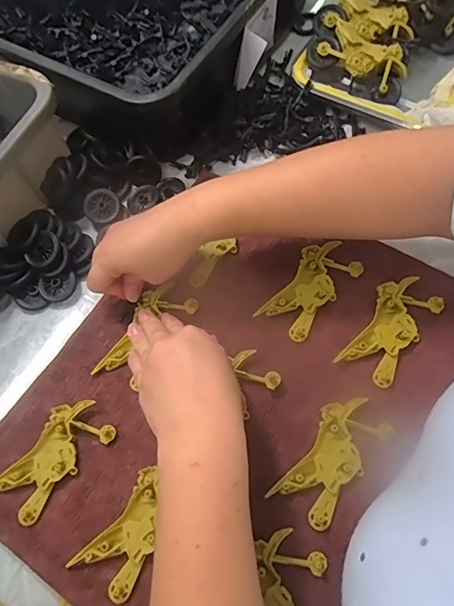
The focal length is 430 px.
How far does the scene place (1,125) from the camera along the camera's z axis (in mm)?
511

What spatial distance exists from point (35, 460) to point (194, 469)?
17.5 centimetres

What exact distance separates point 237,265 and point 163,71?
0.993 feet

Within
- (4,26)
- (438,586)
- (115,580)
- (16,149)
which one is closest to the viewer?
(438,586)

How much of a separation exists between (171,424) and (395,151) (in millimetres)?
237

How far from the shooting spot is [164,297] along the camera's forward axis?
40.9 cm

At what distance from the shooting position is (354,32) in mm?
485

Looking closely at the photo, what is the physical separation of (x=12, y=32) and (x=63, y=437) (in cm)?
50.7

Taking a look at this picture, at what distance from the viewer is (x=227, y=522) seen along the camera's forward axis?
244 mm

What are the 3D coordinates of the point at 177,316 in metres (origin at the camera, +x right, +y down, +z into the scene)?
(-0.046, 0.013, 0.398)

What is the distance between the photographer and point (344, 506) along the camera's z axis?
1.072ft

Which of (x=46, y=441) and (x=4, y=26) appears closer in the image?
(x=46, y=441)

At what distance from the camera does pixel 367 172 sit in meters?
0.30

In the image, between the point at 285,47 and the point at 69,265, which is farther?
the point at 285,47

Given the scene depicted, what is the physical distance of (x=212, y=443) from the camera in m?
0.26

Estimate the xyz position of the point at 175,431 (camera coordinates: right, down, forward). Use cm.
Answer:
(-3.2, 8.1, 27.0)

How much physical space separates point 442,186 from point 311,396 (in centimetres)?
19.3

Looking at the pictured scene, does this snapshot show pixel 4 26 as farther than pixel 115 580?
Yes

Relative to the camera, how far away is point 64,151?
46.8 cm

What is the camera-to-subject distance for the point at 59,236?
1.414ft

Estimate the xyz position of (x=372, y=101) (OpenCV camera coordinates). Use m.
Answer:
(0.163, -0.226, 0.482)

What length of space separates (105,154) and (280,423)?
0.33 m

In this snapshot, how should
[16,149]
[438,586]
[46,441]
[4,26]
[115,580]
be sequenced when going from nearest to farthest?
[438,586], [115,580], [46,441], [16,149], [4,26]
